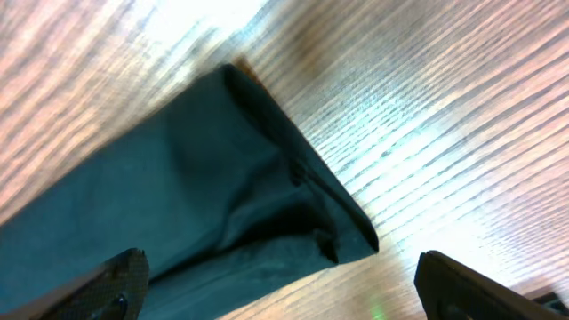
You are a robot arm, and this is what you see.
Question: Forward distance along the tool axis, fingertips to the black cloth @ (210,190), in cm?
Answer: About 7.8 cm

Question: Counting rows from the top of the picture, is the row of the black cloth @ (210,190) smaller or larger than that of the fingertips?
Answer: Smaller

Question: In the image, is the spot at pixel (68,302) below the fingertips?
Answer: Yes

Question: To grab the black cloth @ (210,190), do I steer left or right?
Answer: Left

